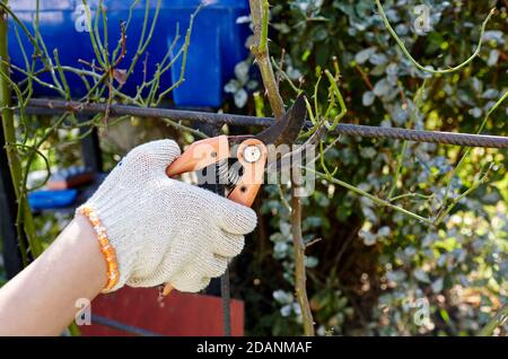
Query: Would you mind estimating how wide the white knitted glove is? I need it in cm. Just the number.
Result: 10.8
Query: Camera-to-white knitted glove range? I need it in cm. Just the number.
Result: 79.3
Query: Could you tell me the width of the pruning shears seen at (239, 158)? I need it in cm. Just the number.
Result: 5.6
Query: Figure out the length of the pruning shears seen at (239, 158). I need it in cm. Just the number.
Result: 20.0
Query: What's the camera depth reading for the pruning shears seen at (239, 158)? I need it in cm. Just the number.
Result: 85.1
